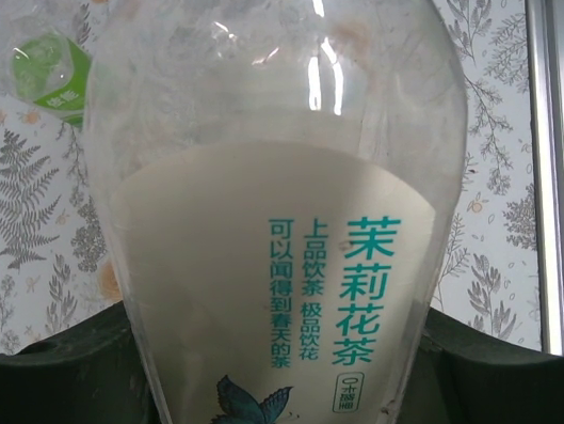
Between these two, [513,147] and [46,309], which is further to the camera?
[46,309]

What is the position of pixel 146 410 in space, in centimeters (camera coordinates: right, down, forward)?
(-3.0, 4.4, 9.0)

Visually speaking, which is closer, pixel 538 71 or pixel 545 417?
pixel 545 417

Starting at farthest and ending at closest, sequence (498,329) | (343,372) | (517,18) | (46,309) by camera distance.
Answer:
(46,309) → (517,18) → (498,329) → (343,372)

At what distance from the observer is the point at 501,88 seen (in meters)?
0.359

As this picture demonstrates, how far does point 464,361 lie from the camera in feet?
0.203

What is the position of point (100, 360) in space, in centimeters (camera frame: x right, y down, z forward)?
(-3.1, 2.5, 6.9)

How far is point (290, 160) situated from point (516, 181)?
13.90 inches

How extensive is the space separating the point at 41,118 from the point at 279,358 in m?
0.490

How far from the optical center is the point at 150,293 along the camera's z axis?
0.064 meters

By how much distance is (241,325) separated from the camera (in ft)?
0.205

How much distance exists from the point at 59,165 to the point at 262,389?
0.450 metres

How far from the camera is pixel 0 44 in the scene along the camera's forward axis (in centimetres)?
30.9

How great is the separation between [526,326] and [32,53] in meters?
0.443

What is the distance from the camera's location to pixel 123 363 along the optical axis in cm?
7.8

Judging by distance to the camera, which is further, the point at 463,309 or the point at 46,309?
the point at 46,309

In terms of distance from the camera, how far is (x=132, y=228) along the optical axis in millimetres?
60

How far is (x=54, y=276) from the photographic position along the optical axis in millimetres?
427

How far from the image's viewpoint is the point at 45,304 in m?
0.426

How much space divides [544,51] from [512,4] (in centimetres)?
5.0

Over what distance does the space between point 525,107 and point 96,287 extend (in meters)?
0.429

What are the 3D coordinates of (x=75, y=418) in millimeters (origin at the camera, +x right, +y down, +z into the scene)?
(-31, 31, 61)

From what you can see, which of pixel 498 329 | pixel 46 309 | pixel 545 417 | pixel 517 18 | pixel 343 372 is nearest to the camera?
pixel 545 417
